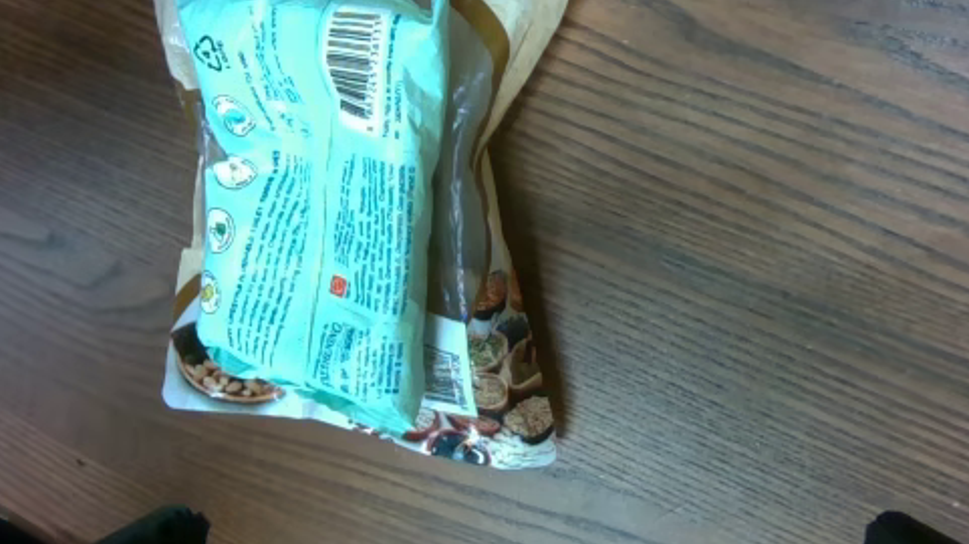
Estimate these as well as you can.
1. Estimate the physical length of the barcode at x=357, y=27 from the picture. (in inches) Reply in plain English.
A ruler laid along the barcode at x=357, y=27 would read about 0.9 in.
